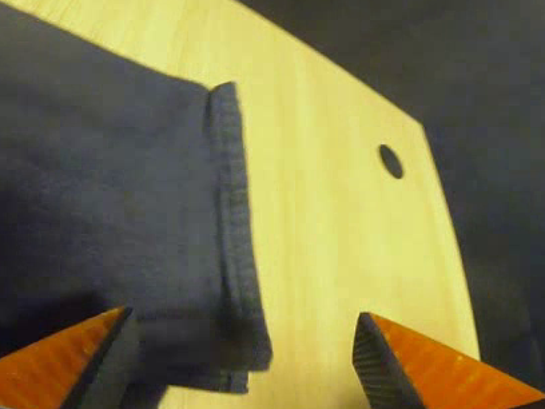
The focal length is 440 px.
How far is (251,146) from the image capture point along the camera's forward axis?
34.1 cm

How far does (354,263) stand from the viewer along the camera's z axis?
1.123 ft

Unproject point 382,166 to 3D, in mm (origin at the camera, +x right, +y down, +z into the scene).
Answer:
(121, -45, 456)

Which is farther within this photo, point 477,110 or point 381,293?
point 477,110

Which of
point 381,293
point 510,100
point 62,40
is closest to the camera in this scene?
point 62,40

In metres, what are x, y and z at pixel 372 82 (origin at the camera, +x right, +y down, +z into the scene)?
(0.124, -0.167, 0.494)

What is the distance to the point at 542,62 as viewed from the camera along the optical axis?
0.384 metres

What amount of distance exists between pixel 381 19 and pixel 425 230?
26.5 cm

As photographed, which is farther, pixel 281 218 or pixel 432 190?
pixel 432 190

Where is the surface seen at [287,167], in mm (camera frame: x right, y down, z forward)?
(13, -35, 355)

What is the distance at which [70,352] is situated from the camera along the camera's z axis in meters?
0.111

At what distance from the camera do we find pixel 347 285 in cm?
32.5

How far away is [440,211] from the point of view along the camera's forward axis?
0.493 m

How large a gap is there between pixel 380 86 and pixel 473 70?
0.393 ft

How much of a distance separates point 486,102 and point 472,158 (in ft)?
0.383

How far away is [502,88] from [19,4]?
1.679 feet

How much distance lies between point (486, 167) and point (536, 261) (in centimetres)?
32.8

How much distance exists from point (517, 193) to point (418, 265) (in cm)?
31.4

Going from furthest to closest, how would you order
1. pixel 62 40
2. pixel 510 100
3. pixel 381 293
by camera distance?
pixel 510 100 → pixel 381 293 → pixel 62 40

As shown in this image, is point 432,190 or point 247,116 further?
point 432,190

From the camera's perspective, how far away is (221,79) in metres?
0.362

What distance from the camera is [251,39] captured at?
0.429 m

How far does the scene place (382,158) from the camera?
466mm
